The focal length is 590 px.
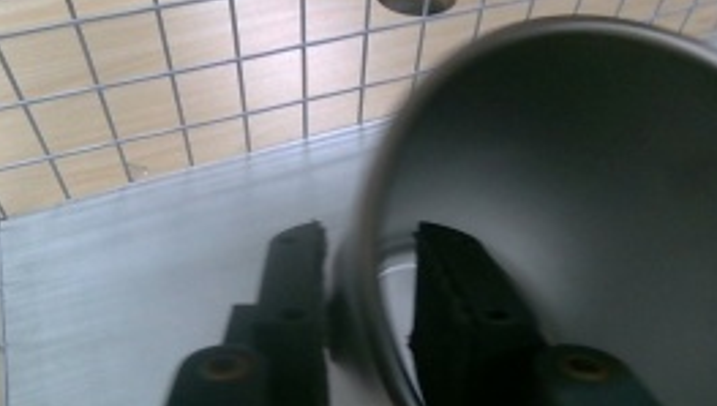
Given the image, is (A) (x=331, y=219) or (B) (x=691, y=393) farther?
(A) (x=331, y=219)

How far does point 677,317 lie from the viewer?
0.16 meters

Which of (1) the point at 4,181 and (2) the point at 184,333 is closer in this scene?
(2) the point at 184,333

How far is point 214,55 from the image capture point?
0.32m

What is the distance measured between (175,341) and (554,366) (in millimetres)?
152

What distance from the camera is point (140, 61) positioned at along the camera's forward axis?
313 millimetres

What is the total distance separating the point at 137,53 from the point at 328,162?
0.14 meters

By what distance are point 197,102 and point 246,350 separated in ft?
0.79

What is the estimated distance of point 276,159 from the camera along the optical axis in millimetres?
256

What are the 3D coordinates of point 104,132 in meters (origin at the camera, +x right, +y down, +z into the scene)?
(-0.122, -0.034, 0.276)

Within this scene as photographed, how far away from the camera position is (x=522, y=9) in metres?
0.36

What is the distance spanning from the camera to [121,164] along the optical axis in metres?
0.26

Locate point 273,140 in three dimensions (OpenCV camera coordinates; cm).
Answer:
(-4.0, -2.9, 27.3)

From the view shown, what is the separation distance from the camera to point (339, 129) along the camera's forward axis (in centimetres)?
27.1

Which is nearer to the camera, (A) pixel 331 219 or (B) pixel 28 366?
(B) pixel 28 366

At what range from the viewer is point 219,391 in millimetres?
64

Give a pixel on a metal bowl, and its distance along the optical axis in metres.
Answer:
(661, 249), 0.162 metres

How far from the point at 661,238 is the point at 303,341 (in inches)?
4.81
